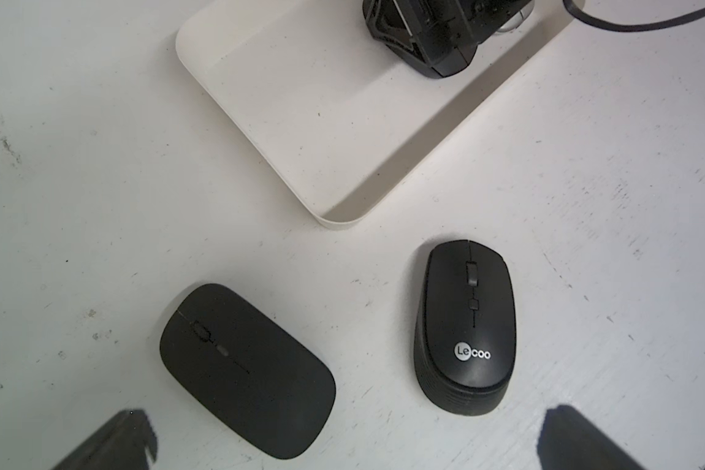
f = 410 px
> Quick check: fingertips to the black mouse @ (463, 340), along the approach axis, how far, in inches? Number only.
4.6
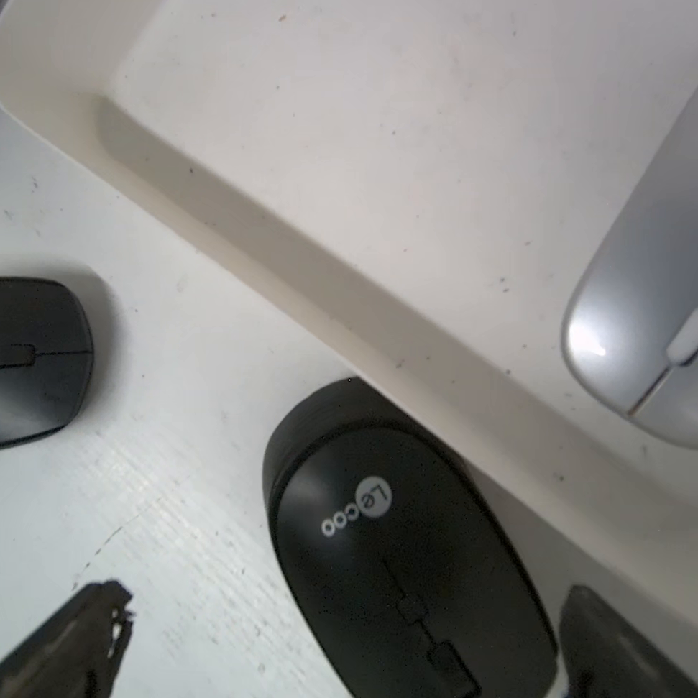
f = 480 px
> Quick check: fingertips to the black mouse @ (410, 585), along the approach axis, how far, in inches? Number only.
0.8
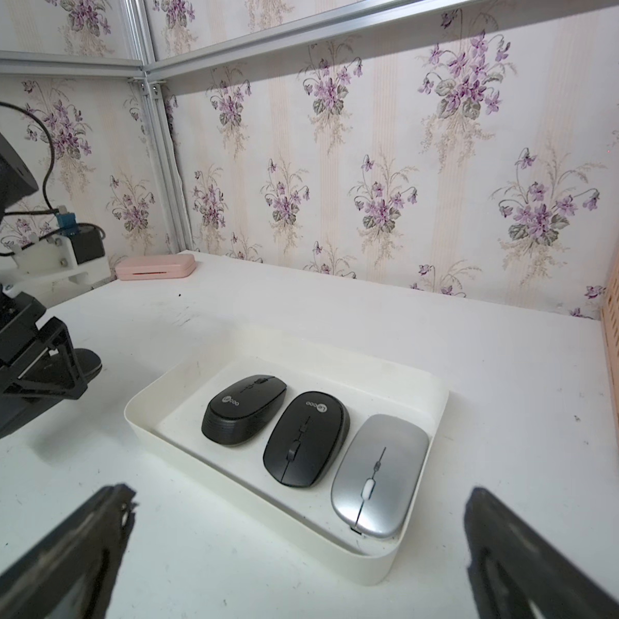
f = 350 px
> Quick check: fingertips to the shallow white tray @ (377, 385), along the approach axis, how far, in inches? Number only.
9.4
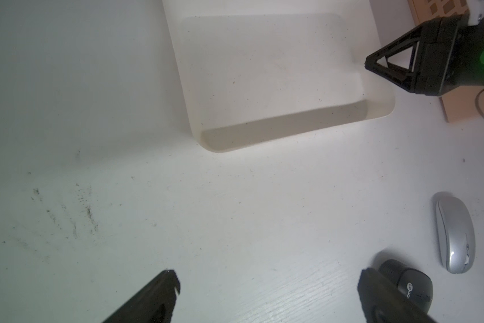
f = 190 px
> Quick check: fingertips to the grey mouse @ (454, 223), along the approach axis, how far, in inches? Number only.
6.7
